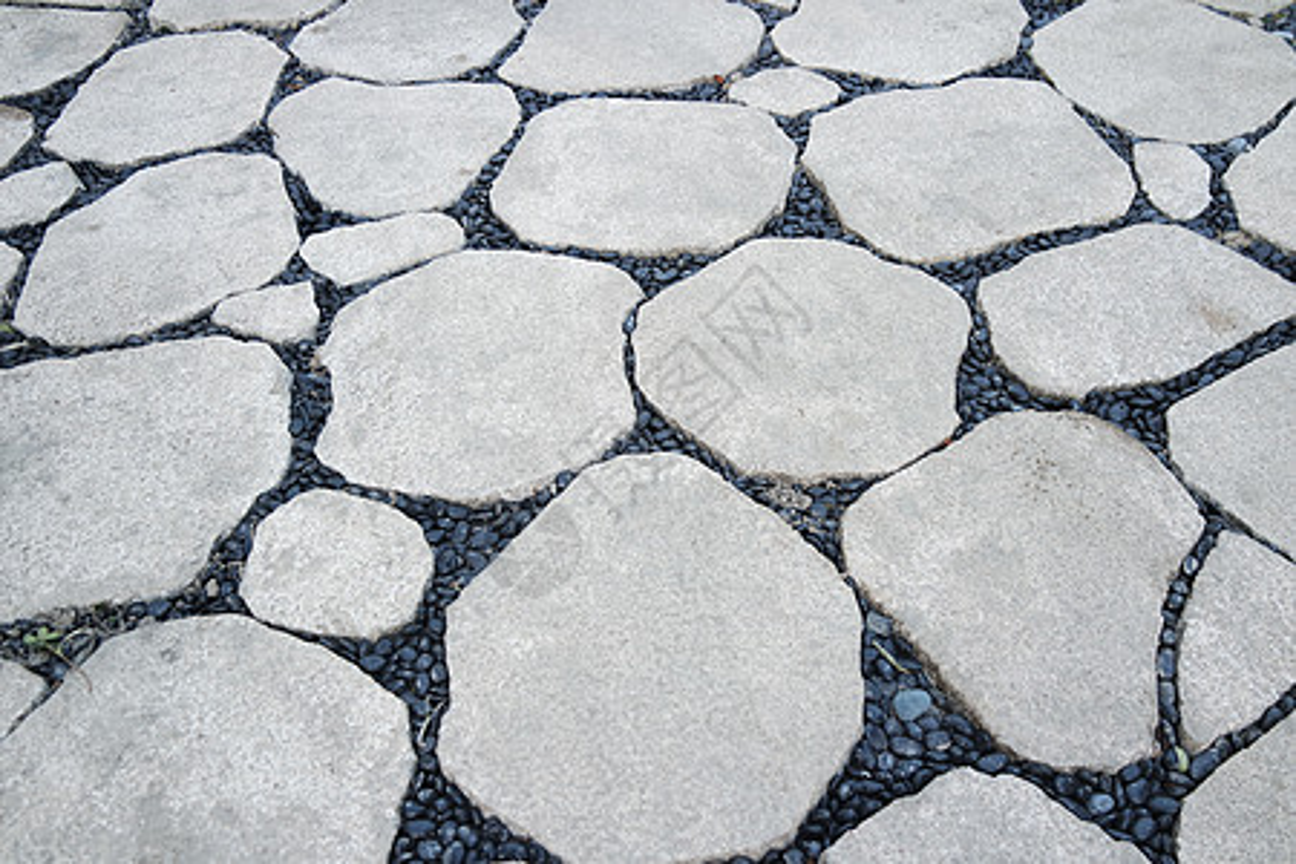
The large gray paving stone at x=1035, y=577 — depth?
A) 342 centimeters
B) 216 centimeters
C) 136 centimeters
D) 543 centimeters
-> C
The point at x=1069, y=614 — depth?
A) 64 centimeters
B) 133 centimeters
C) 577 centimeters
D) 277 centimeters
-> B
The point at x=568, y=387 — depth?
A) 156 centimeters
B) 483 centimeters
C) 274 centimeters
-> A
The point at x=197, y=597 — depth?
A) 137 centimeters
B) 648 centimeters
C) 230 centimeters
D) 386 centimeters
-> A
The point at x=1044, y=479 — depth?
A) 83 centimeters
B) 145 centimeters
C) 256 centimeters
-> B
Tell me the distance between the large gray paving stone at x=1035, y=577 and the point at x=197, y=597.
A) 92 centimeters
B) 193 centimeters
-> A
